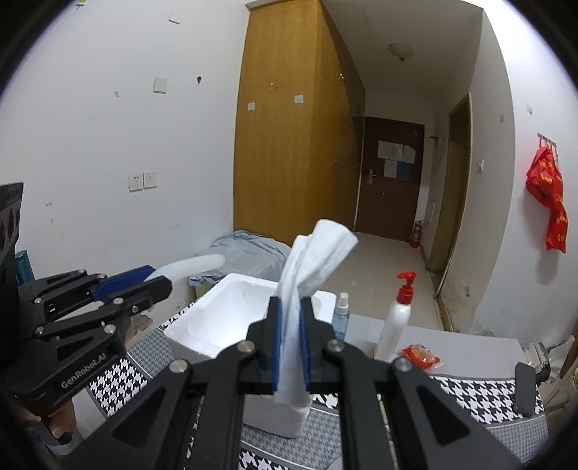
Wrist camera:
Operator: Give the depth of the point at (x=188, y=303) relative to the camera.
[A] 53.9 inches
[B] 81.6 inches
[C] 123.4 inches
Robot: [A]
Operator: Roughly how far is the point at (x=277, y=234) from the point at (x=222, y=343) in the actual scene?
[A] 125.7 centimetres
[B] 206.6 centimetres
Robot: [A]
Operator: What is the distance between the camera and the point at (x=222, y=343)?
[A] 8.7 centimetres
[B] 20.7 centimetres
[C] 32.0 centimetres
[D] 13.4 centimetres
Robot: [C]
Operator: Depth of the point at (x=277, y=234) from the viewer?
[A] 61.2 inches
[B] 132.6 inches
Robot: [A]
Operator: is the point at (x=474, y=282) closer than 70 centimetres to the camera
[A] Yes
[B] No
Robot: [B]
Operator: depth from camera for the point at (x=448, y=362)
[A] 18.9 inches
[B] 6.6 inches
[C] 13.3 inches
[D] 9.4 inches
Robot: [C]
